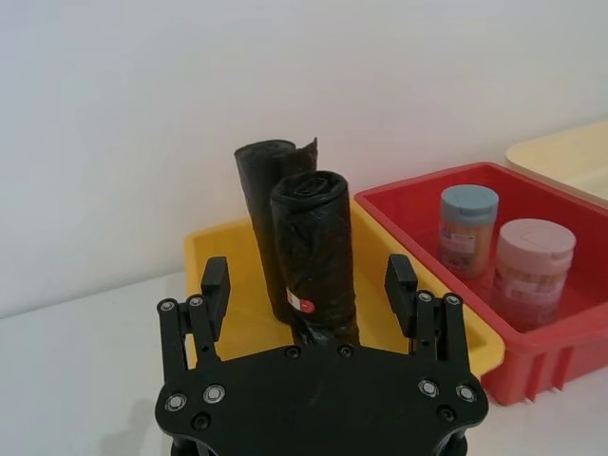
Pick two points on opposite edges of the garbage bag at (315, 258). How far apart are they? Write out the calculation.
Actual size ~ 4.3 cm
Endpoints: (278, 261), (351, 256)
Size in pixels = sqrt((351 - 278)**2 + (261 - 256)**2) = 73 px
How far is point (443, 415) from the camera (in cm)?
9.6
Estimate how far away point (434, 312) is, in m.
0.14
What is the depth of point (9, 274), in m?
0.41
